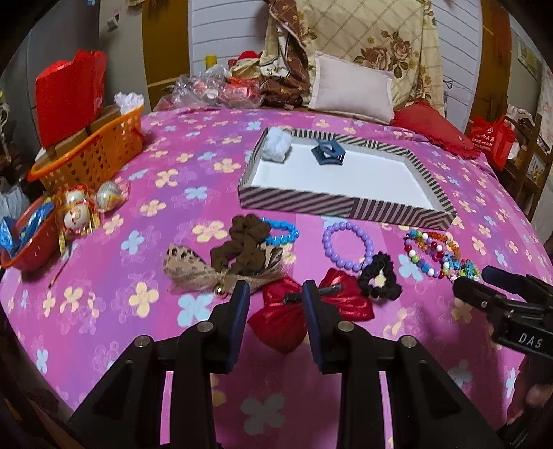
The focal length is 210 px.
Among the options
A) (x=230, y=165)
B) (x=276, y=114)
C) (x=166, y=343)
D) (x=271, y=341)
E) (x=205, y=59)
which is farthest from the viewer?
(x=205, y=59)

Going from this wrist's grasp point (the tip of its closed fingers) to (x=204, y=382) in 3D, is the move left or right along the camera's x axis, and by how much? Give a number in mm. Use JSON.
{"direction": "left", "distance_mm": 22}

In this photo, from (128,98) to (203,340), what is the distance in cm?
58.8

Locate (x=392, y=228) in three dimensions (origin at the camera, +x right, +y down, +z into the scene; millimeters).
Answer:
(161, -4, 265)

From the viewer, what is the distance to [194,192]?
0.311 meters

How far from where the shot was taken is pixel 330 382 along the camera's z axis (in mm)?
139

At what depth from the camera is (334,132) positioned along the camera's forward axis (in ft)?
1.668

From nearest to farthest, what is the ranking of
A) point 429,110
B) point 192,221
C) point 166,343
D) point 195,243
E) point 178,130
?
point 166,343 < point 195,243 < point 192,221 < point 178,130 < point 429,110

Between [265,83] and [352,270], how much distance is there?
909 mm

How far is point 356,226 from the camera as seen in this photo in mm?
256

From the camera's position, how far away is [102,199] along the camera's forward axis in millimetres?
252

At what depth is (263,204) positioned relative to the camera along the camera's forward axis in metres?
0.274

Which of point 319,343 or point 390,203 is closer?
point 319,343

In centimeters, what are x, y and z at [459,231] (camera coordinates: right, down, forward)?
(31.7, 0.0, 26.6)

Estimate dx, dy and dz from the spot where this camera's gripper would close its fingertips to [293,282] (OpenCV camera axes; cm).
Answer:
(1.5, 1.2, 6.2)

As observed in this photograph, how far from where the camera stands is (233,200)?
297 mm

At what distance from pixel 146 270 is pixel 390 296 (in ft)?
0.845

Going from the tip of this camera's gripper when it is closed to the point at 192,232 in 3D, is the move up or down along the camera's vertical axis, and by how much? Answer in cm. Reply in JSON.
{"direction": "up", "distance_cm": 3.3}

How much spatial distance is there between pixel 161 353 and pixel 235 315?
37 mm

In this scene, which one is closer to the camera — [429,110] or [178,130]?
[178,130]

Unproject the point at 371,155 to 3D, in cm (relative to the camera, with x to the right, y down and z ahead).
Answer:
(21.2, -17.1, 42.0)

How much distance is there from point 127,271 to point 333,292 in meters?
0.230

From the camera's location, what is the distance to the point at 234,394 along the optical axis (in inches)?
5.15

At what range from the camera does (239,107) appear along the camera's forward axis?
73.5 cm

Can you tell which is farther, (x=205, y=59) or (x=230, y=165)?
(x=205, y=59)

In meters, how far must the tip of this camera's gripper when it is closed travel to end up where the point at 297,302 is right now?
0.053

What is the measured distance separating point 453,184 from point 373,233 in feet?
1.173
